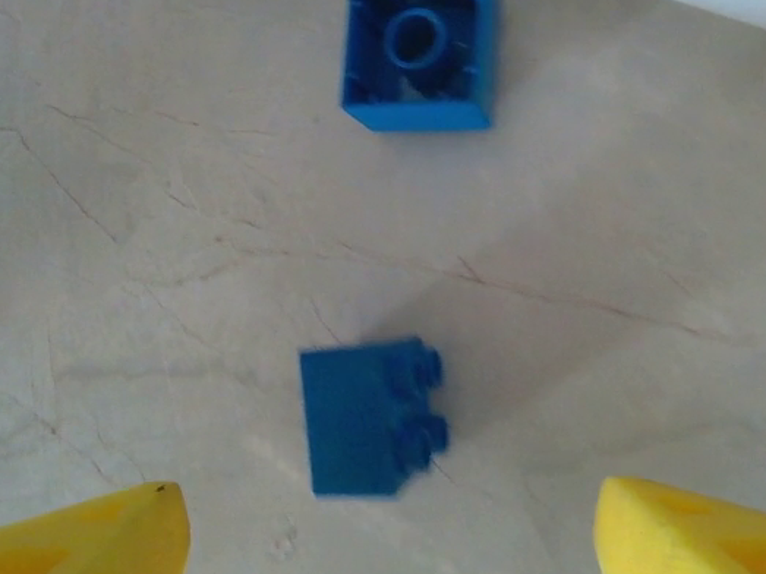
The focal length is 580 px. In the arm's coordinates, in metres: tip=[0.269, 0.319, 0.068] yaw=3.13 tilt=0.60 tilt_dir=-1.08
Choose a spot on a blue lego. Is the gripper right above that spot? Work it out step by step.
Blue lego: at (421, 16)
Going straight down, the gripper lands at: (435, 464)
Gap right in the picture ≈ 0.000 m
Gap up in the picture ≈ 0.096 m
Picture right, in the arm's axes = (cos(yaw), sin(yaw)) = (cos(3.13), sin(3.13)) = (-1.000, 0.012)
Picture up, in the arm's axes = (-sin(yaw), cos(yaw)) = (-0.012, -1.000)
Move = gap right × picture right + gap up × picture up = 0.000 × (-1.000, 0.012) + 0.096 × (-0.012, -1.000) = (-0.001, -0.096) m
New position = tip + move = (0.269, 0.319) + (-0.001, -0.096) = (0.268, 0.223) m
Distance to move = √((-0.001)² + (-0.096)²) = 0.096 m
Lined up (within 0.02 m)? 0.096 ≥ 0.02, so no
